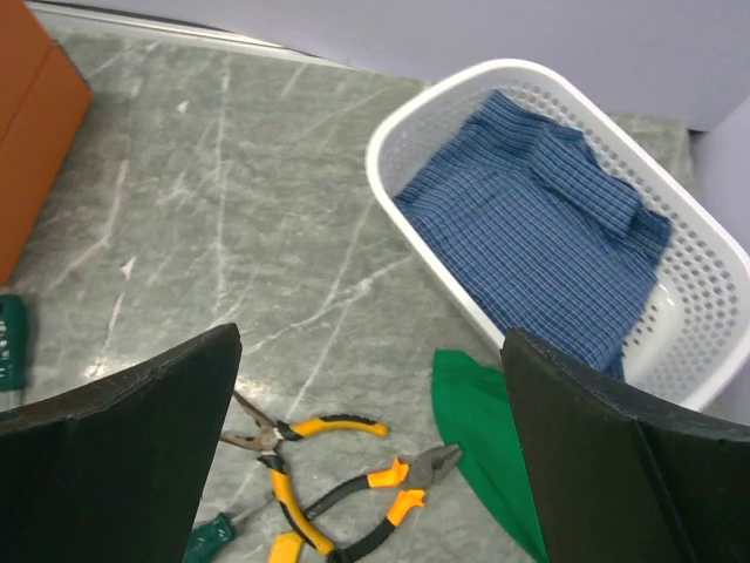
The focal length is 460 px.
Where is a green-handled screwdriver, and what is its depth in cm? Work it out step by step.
Location: (209, 536)
Endpoints: (217, 516), (236, 536)
Size in the image = √((236 - 217)² + (536 - 516)²) = 28 px
Real size ≈ 2.2 cm
Distance = focal length · real size / size in the image = 460 · 2.2 / 28 = 36.1 cm
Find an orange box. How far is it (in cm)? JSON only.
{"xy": [45, 96], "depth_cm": 43.9}
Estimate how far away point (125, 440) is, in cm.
8.7
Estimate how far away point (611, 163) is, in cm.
45.7
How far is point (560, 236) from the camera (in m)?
0.443
